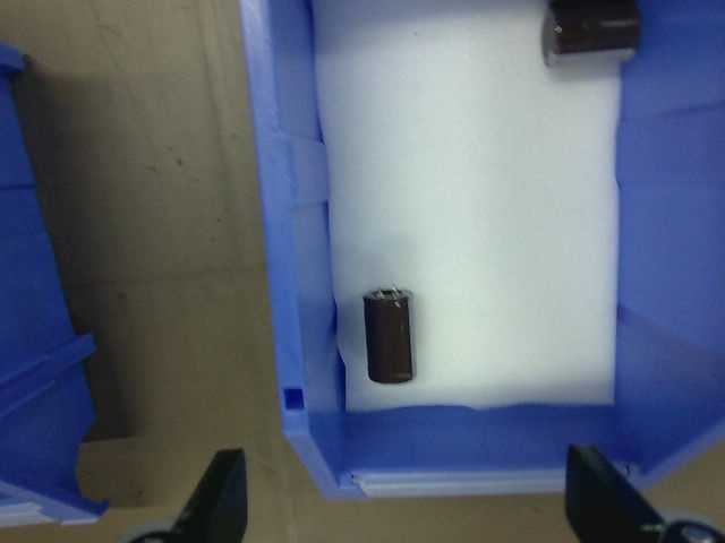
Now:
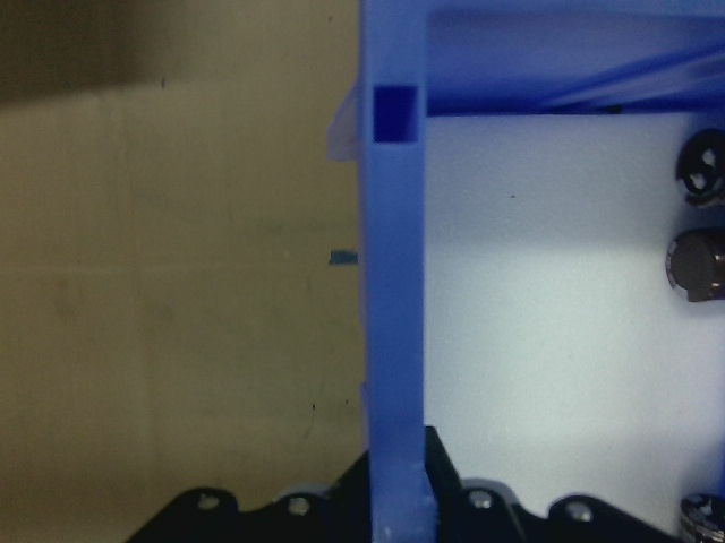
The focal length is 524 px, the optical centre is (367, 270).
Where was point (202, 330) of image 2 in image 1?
out of view
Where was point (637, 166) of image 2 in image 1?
out of view
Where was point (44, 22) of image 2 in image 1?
[219, 406]
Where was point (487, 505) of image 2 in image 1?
on the gripper
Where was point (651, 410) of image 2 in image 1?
out of view
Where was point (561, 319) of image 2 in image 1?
out of view
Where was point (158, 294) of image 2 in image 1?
out of view
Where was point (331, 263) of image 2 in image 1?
out of view
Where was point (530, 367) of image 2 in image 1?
out of view
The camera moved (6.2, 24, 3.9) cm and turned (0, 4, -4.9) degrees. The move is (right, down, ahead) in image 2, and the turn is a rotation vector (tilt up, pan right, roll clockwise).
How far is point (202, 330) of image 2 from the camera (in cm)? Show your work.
Match in image 1: out of view, so can't triangulate
Depth ≈ 35.8 cm
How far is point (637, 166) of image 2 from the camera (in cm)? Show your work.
Match in image 1: out of view, so can't triangulate
Depth ≈ 20.3 cm
